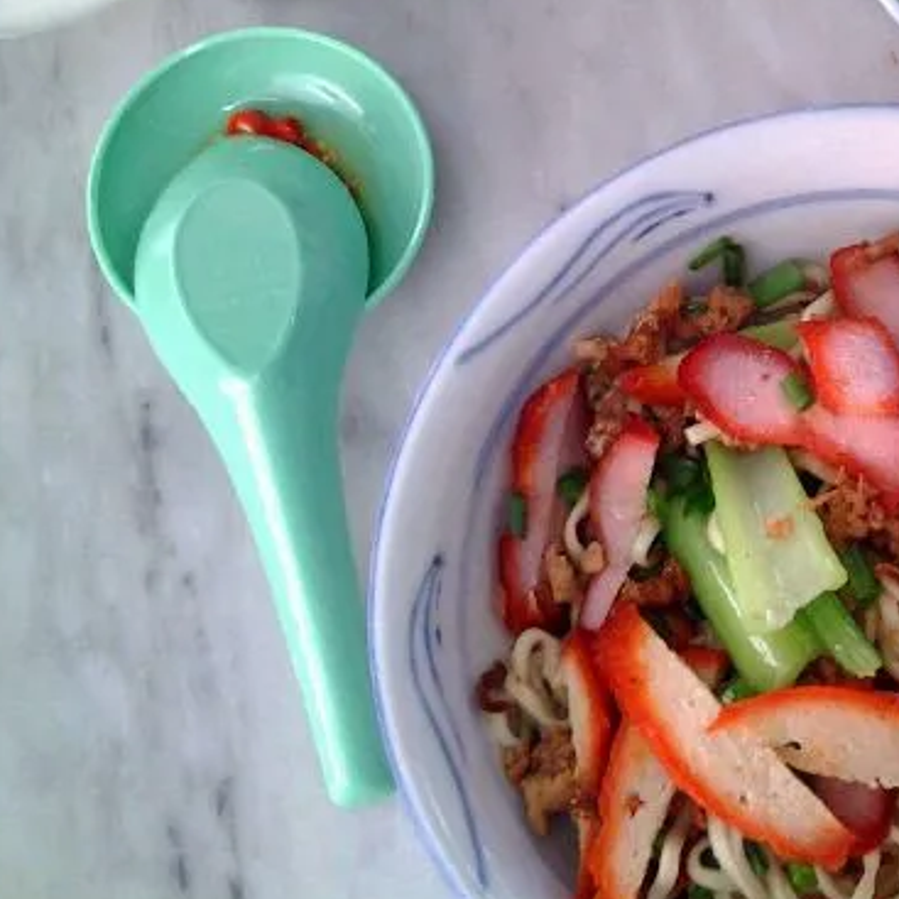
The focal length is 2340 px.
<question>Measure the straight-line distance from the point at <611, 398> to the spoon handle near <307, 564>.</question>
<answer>It comes to 7.0 cm.</answer>
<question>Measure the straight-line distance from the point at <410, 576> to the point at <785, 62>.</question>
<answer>It comes to 15.0 cm.</answer>
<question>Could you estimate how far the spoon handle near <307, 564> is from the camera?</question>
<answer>It's about 46.8 cm away.</answer>
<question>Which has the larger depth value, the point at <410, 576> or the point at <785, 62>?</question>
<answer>The point at <785, 62> is further away.</answer>
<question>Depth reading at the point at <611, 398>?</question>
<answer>I'd say 46.3 cm.</answer>
